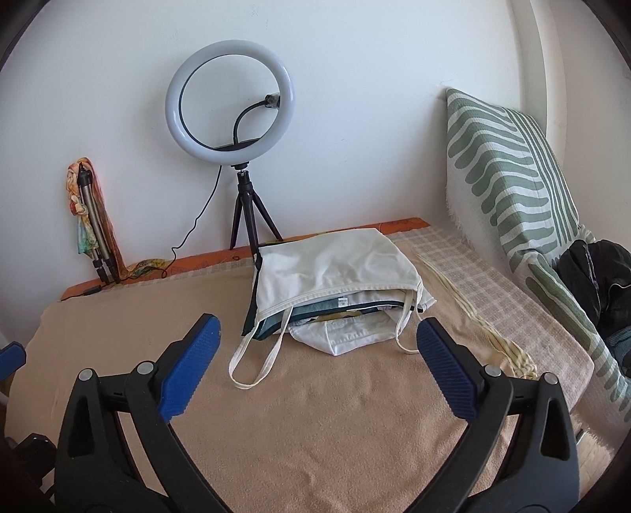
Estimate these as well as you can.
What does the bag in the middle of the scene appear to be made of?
The bag appears to be made of fabric.
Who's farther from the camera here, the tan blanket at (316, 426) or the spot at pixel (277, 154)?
The spot at pixel (277, 154)
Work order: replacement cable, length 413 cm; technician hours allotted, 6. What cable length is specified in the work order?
413 cm
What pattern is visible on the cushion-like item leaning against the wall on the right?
It has a pattern of stripes.
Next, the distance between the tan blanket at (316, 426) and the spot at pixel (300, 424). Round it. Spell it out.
Two centimetres
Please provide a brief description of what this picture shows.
A white cloth bag lies on a surface covered with a tan blanket, with a ring light on a tripod behind it, a green and white patterned textile to the right, and black and blue gripper fingers in the foreground.
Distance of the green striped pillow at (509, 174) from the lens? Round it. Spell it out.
Forty-six centimetres
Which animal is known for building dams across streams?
The beaver
